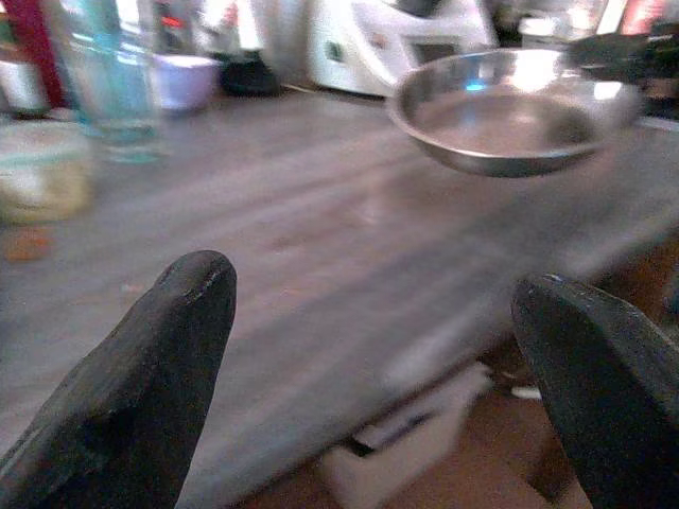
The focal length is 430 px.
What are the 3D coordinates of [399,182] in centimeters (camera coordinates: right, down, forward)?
(4.8, -6.1, 37.4)

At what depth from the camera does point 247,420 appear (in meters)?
0.165

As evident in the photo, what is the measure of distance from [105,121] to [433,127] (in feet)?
0.948

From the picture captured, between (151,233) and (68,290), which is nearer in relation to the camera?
(68,290)

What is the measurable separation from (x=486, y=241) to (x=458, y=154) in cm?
6.5

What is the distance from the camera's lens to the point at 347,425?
0.170 metres

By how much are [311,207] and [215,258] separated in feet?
0.775

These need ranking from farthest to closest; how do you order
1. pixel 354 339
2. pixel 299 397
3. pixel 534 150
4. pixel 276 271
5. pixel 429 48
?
pixel 429 48, pixel 534 150, pixel 276 271, pixel 354 339, pixel 299 397

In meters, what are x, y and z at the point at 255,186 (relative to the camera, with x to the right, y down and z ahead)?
(-0.075, -0.056, 0.362)

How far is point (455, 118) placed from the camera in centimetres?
33.1

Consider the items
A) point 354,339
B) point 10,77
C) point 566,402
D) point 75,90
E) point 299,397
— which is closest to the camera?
point 566,402

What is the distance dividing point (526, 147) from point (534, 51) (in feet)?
0.243

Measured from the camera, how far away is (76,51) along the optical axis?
13.97 inches

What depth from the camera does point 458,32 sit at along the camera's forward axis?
0.726 meters

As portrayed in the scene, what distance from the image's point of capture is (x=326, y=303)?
0.226 meters

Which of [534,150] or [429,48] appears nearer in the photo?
[534,150]

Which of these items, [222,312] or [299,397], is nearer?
[222,312]

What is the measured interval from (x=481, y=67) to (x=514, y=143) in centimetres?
7.1

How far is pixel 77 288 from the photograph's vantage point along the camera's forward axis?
231 mm

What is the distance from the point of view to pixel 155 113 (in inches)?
16.17

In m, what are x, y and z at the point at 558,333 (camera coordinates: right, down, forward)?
(0.041, 0.015, 0.083)

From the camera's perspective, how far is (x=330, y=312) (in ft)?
0.725

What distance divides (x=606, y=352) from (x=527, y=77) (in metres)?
0.303
